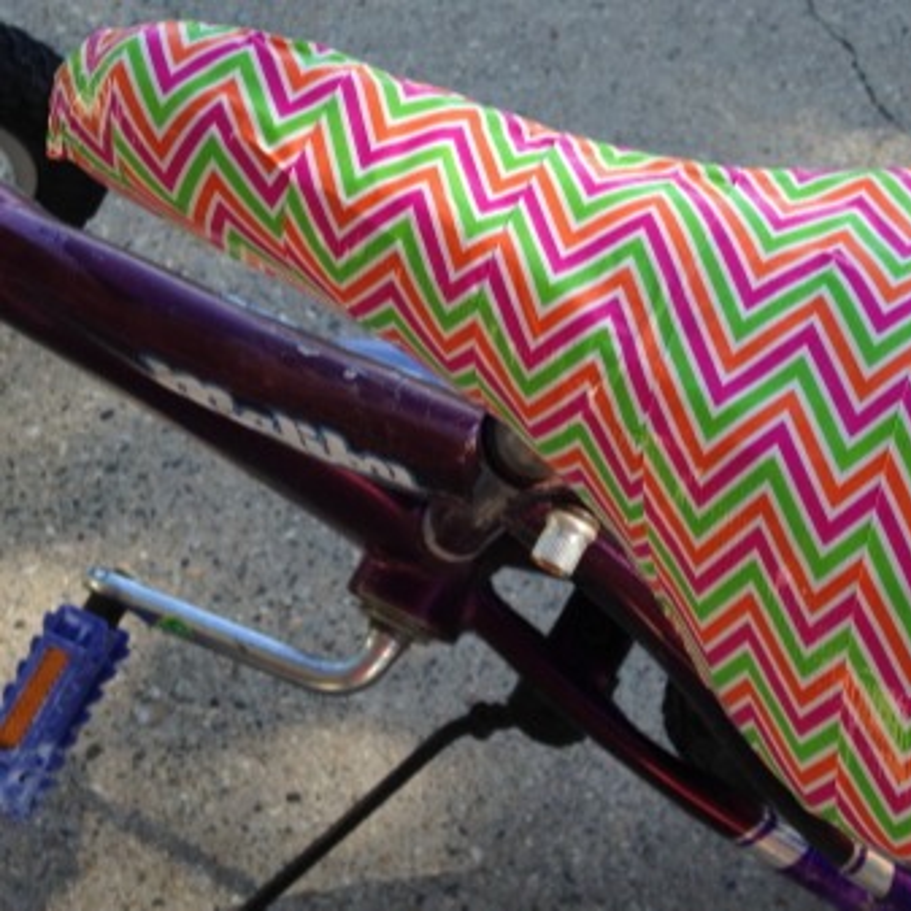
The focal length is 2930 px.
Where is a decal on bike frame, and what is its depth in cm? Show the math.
Pixel: (282, 428)
Endpoints: (141, 360), (420, 487)
Apparent span = sqrt((420 - 141)^2 + (487 - 360)^2) = 307 px
Physical span ≈ 7.7 cm
Distance from the camera = focal length * physical span / apparent span = 2930 * 7.7 / 307 = 73.5 cm
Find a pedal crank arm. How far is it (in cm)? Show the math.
Pixel: (252, 639)
Endpoints: (90, 590), (382, 674)
Apparent span = sqrt((382 - 90)^2 + (674 - 590)^2) = 304 px
Physical span ≈ 9.0 cm
Distance from the camera = focal length * physical span / apparent span = 2930 * 9.0 / 304 = 86.7 cm
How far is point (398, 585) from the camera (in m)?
0.795
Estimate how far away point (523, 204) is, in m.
0.627
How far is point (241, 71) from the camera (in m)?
0.643
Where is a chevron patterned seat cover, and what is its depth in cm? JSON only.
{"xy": [820, 414], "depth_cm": 60.1}
